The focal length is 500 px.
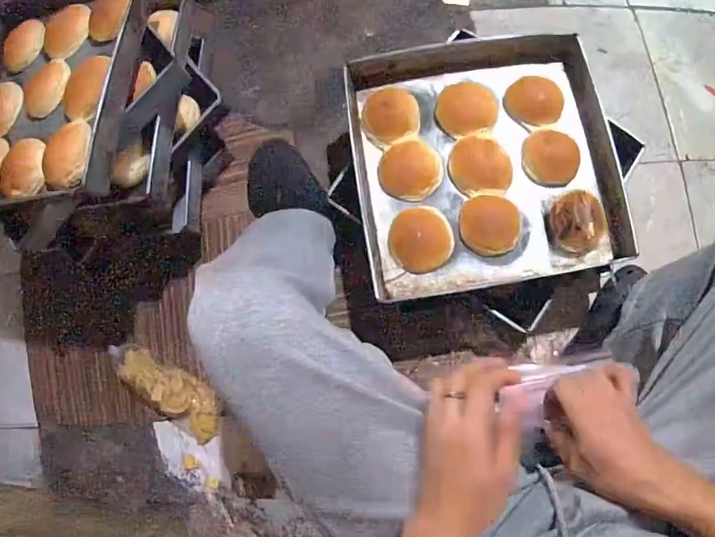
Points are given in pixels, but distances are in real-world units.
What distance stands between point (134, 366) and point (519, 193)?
0.801 m

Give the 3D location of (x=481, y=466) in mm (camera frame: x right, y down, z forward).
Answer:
(93, 152, 351)

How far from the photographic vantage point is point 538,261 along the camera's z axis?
75.7 cm

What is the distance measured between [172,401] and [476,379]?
2.434 feet

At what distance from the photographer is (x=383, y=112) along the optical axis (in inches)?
32.09

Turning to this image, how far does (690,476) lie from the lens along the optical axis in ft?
1.061

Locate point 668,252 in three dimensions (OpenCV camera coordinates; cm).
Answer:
(59.9, -4.2, 83.1)

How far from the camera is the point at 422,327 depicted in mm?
853

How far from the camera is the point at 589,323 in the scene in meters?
0.828

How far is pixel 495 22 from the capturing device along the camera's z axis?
948 mm

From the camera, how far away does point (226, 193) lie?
952 mm

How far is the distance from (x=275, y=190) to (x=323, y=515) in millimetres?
679

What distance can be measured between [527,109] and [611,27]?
15.79 inches

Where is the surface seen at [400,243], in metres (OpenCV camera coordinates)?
(0.067, -0.039, 0.784)

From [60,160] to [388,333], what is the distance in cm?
61.7

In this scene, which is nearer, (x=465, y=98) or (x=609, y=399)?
(x=609, y=399)

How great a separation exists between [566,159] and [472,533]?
2.053 ft

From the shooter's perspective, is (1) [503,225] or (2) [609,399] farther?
(1) [503,225]

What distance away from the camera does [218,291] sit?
0.433m

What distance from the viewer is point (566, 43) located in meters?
0.747
